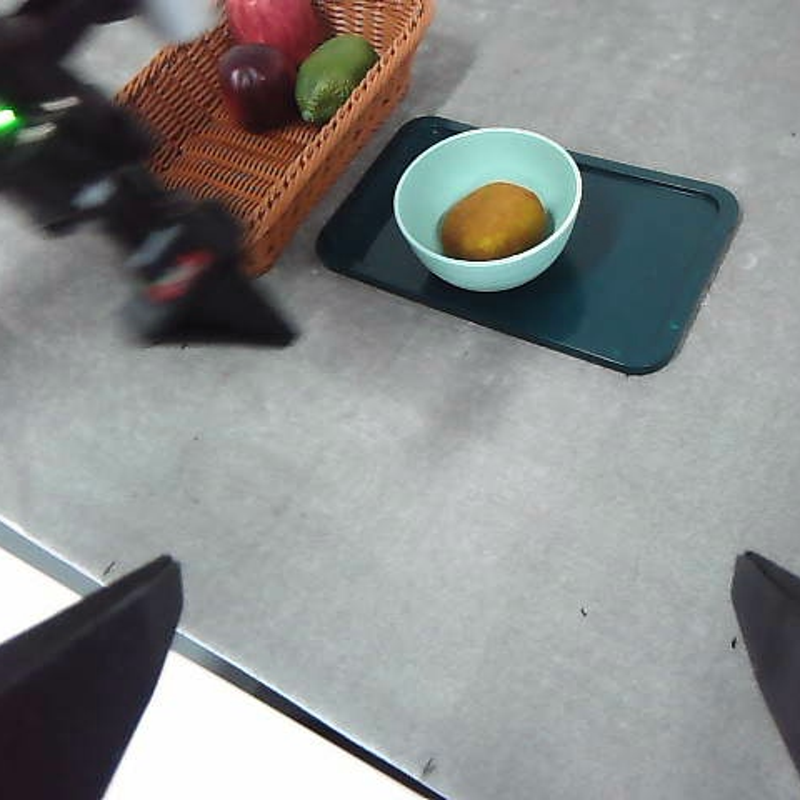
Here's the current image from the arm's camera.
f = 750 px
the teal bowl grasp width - 116mm
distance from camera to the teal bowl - 516mm
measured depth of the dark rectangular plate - 487mm
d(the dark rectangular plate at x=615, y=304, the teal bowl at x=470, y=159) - 142mm
